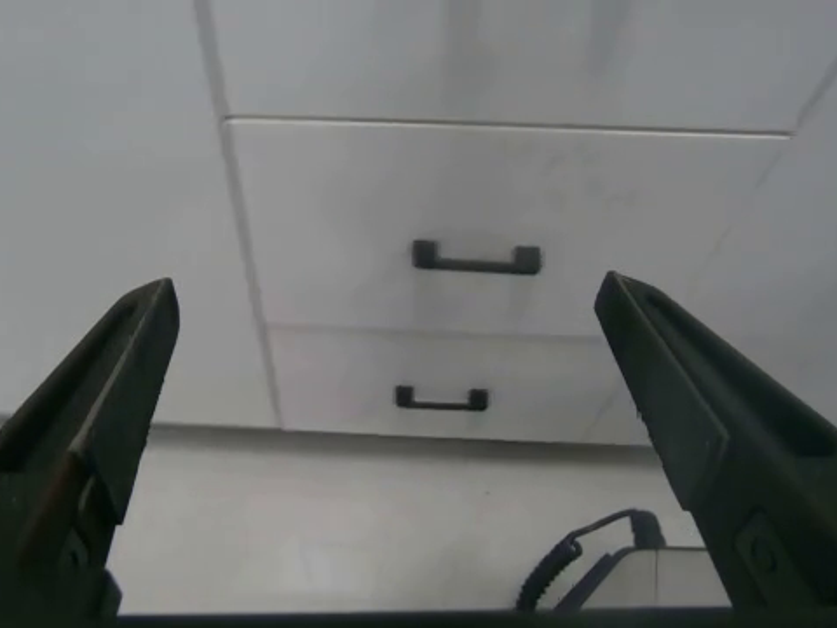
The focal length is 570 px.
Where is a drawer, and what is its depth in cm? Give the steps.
Pixel: (623, 199)
Edge pixels: (250, 222), (719, 237)
Apparent size = √((719 − 250)² + (237 − 222)²) = 469 px
Actual size ≈ 36.6 cm
Distance from the camera = focal length × actual size ÷ apparent size = 570 × 36.6 ÷ 469 = 44.5 cm
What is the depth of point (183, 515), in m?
0.75
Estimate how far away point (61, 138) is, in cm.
37.8
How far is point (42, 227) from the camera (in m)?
0.44
